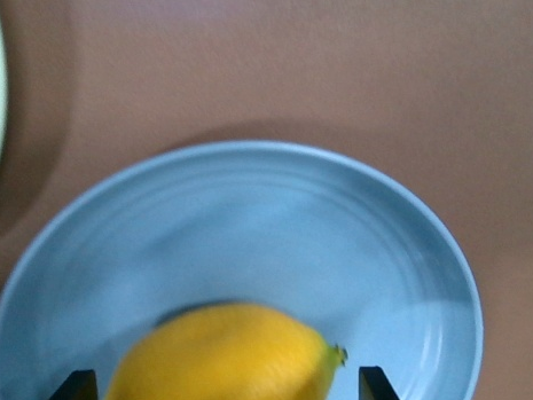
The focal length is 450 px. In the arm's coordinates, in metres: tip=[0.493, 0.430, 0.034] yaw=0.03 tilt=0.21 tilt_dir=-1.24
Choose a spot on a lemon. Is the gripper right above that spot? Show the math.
Lemon: at (222, 386)
Going straight down, the gripper lands at: (229, 374)
Offset right in the picture ≈ -0.003 m
Offset up in the picture ≈ 0.001 m
Picture right, in the arm's axes = (cos(yaw), sin(yaw)) = (cos(0.03), sin(0.03)) = (1.000, 0.030)
Picture up, in the arm's axes = (-sin(yaw), cos(yaw)) = (-0.030, 1.000)
Move = offset right × picture right + offset up × picture up = -0.003 × (1.000, 0.030) + 0.001 × (-0.030, 1.000) = (-0.003, 0.001) m
Target = tip + move = (0.493, 0.430) + (-0.003, 0.001) = (0.490, 0.431) m
Length of the move = √((-0.003)² + 0.001²) = 0.003 m
Lined up (within 0.02 m)? 0.003 < 0.02, so yes
